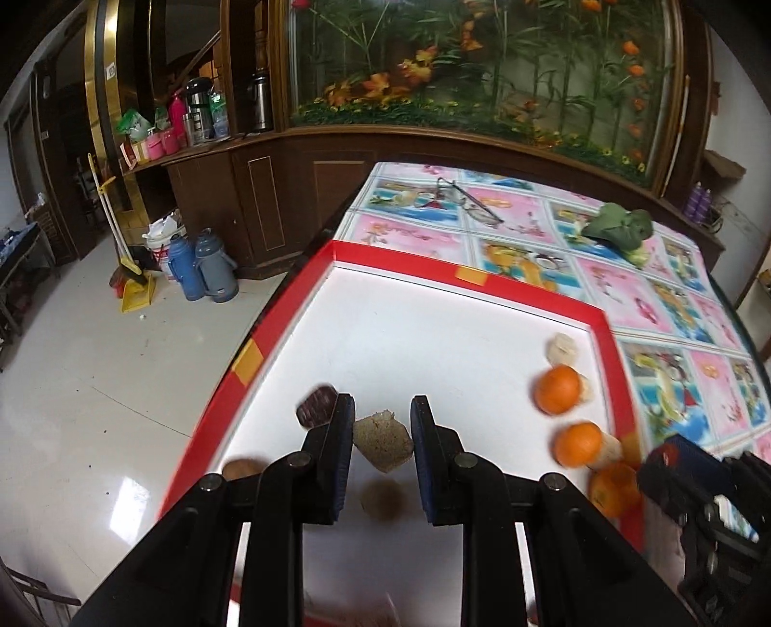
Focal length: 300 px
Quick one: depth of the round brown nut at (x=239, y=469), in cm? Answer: 11.8 cm
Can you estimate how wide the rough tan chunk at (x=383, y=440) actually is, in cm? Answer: 2.0 cm
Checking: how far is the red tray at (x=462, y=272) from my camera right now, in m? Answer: 0.230 m
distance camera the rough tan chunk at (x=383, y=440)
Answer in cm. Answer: 11.4 cm
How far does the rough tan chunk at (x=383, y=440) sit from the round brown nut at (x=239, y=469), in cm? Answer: 7.1 cm
